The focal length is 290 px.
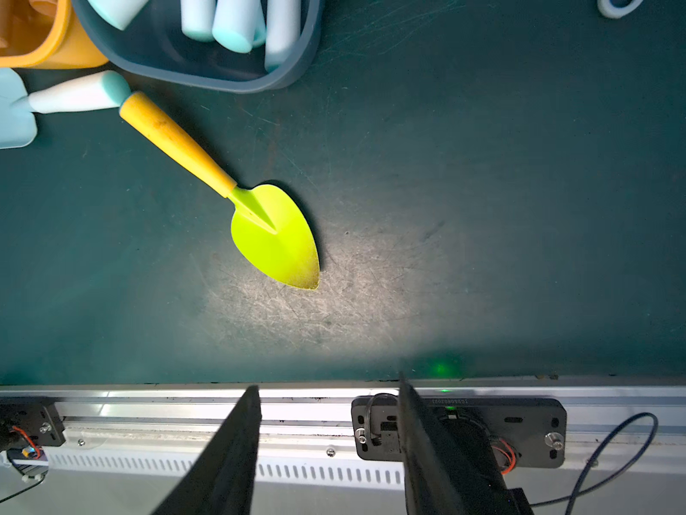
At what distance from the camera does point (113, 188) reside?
0.891ft

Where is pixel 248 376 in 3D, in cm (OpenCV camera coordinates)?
(-10.7, 12.4, 32.5)

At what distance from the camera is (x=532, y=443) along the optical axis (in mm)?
297

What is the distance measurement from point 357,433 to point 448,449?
26.5cm

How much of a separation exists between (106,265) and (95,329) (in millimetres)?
86

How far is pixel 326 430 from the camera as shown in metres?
0.334

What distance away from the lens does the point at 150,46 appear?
0.681ft

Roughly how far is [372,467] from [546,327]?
0.687 feet

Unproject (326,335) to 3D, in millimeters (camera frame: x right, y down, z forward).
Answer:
(-18, 74, 300)

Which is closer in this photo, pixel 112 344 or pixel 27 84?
pixel 27 84

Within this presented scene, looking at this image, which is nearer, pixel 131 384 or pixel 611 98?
pixel 611 98

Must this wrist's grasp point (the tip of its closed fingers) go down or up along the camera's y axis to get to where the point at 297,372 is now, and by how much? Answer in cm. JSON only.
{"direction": "down", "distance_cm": 6.9}

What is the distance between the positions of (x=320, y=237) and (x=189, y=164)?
12.8 cm

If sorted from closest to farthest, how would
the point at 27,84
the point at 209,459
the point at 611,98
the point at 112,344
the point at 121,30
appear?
the point at 209,459
the point at 121,30
the point at 611,98
the point at 27,84
the point at 112,344

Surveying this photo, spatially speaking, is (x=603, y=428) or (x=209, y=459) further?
(x=603, y=428)

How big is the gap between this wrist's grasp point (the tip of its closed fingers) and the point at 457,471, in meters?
0.039

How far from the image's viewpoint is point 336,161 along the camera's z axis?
0.808 feet

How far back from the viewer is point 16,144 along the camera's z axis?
0.256 m

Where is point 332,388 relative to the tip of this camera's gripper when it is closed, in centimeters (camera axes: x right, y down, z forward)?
(-1.0, 8.4, 22.2)

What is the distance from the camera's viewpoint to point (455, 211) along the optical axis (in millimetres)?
251

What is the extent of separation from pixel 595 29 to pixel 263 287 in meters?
0.320

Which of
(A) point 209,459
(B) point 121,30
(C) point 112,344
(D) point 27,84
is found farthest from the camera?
(C) point 112,344

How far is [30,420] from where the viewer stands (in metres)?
0.369

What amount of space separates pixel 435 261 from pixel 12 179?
44.3 cm

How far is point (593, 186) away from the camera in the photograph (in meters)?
0.236

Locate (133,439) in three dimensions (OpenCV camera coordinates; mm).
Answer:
(-278, 224, 372)

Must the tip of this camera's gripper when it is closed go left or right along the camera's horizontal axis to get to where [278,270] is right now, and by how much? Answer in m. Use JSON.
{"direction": "left", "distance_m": 0.061}
